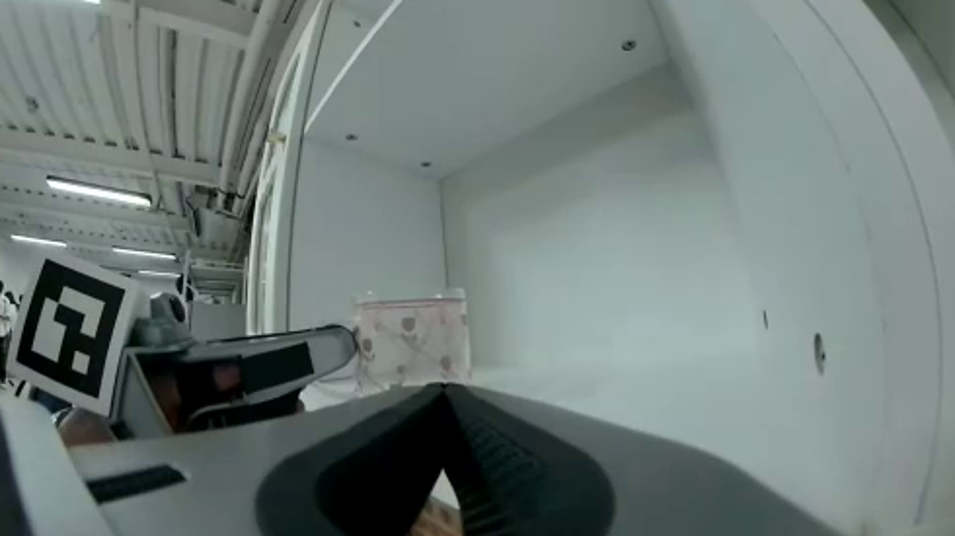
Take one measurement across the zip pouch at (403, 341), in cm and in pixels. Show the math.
Actual span ≈ 7.6 cm
Edge pixels: (359, 346), (468, 335)
Span in the image = √((468 − 359)² + (346 − 335)²) = 110 px
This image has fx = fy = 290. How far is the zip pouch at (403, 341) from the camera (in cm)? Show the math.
Depth = focal length × actual span / span in the image = 290 × 7.6 / 110 = 20.0 cm
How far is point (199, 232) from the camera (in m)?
3.225
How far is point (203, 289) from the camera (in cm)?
263.5
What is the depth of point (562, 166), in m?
0.342
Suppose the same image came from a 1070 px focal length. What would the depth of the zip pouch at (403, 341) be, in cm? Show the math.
Depth = focal length × actual span / span in the image = 1070 × 7.6 / 110 = 73.9 cm
